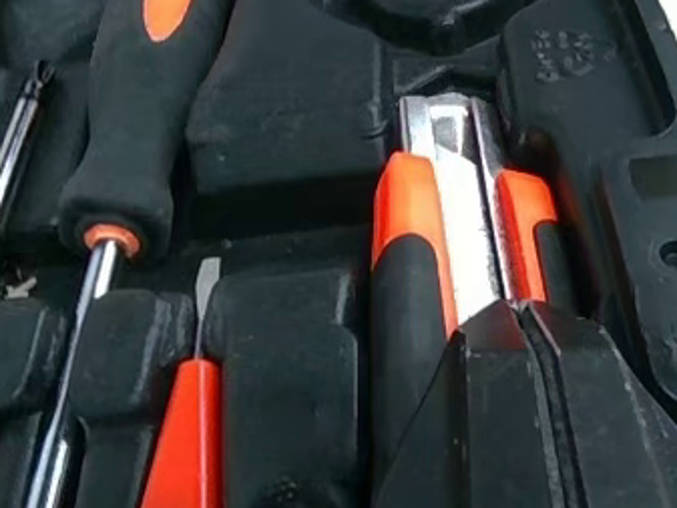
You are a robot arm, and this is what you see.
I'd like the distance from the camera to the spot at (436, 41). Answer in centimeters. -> 14.6cm
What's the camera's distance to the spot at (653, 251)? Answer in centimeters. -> 10.2cm
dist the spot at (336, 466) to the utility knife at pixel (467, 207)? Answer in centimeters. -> 4.4cm
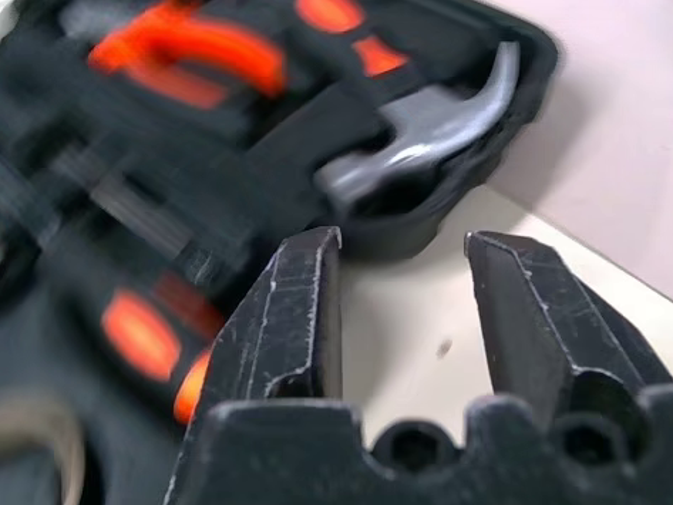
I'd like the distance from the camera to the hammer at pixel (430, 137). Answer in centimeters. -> 19.5cm
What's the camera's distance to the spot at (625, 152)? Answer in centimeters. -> 24.1cm
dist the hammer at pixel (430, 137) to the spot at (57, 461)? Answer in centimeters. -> 15.0cm
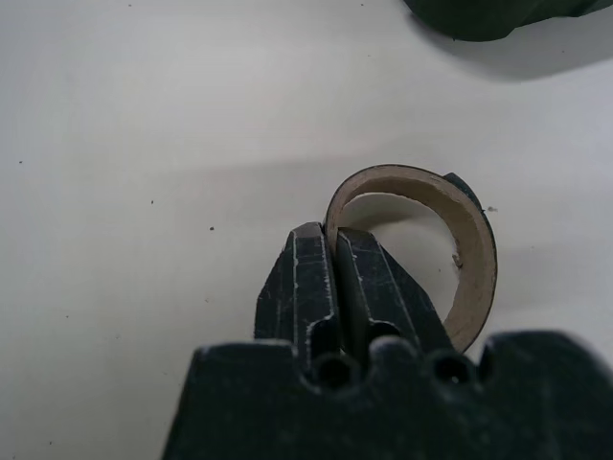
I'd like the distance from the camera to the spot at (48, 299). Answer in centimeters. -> 10.8cm
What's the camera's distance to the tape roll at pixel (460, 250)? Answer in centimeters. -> 11.5cm
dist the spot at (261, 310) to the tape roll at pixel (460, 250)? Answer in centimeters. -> 7.1cm
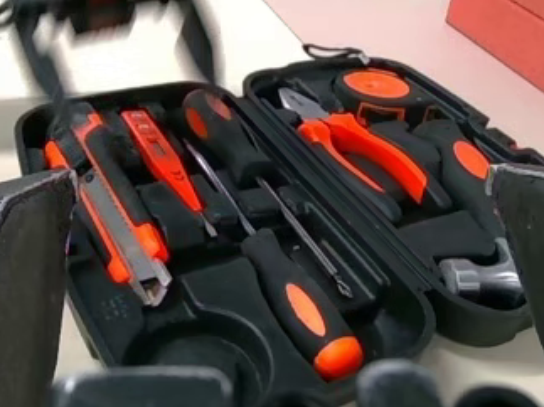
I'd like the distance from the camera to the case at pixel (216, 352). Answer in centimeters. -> 28.0cm
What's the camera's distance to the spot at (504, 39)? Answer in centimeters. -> 61.6cm
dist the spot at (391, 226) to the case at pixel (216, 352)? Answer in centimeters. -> 11.8cm
